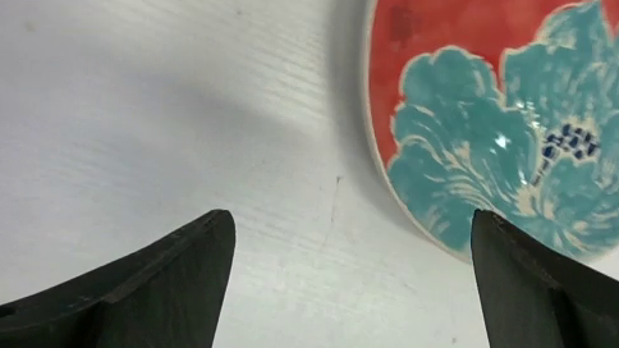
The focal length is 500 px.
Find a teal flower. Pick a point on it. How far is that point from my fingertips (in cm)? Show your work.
Where the fingertips would meet: pixel (350, 220), depth: about 14.9 cm
Teal flower: pixel (573, 151), depth: about 27.5 cm
Ahead = object depth - fingertip depth = 27.5 - 14.9 = 12.6 cm
Right of the fingertips: about 11.8 cm
Down from the fingertips: about -2.4 cm
Distance = sqrt(ahead^2 + right^2 + down^2) = sqrt(12.6^2 + 11.8^2 + (-2.4)^2) = 17.4 cm
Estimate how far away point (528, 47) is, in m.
0.25
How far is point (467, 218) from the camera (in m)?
0.25
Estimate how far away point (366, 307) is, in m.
0.27
